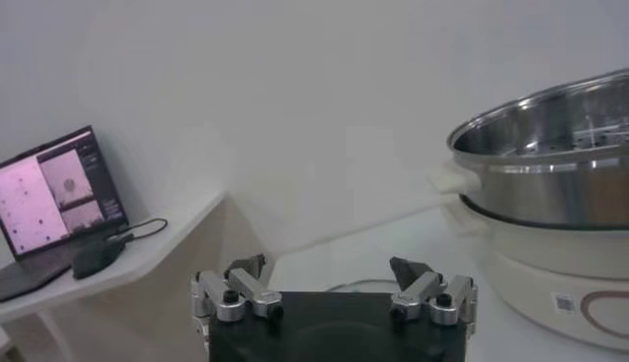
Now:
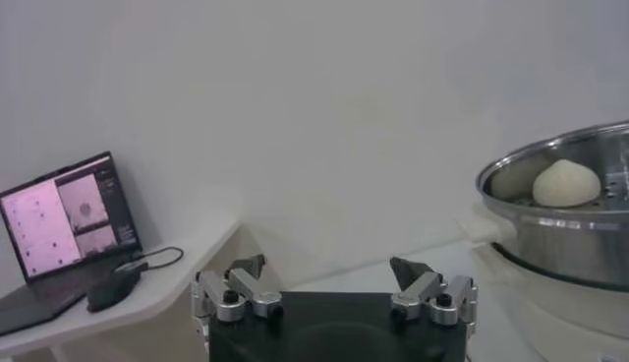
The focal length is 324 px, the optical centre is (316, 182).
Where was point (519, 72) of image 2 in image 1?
[497, 36]
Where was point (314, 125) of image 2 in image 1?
[294, 94]
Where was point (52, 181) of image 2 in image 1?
[34, 158]
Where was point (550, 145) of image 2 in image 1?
[521, 105]
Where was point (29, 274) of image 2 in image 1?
[18, 252]
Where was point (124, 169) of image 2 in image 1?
[106, 144]
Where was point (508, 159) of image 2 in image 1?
[480, 120]
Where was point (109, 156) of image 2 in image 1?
[90, 131]
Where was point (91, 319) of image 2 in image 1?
[77, 284]
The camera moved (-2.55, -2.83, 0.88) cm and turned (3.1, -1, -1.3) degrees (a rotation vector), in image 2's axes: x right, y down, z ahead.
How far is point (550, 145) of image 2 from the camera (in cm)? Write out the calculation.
Match in image 1: (521, 105)
Lens distortion: small
Corrected for the turn = (521, 105) rotated by (-3.1, 1, 1.3) degrees = (528, 127)
Parallax in x = 528 − 550 = -22 px
Pixels from centre = 528 − 316 = 212 px
Depth = (focal length × move right − pixels from centre × move ahead) ÷ parallax = (324 × (-2.55) − 212 × 0.88) ÷ (-22) = (-826.2 − 186.56) ÷ (-22) = -1012.76 ÷ (-22) = 46.0 cm
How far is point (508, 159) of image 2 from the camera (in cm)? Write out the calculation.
Match in image 1: (480, 120)
Lens distortion: small
Corrected for the turn = (480, 120) rotated by (-3.1, 1, 1.3) degrees = (487, 141)
Parallax in x = 487 − 508 = -21 px
Pixels from centre = 487 − 316 = 171 px
Depth = (focal length × move right − pixels from centre × move ahead) ÷ parallax = (324 × (-2.55) − 171 × 0.88) ÷ (-21) = (-826.2 − 150.48) ÷ (-21) = -976.68 ÷ (-21) = 46.5 cm
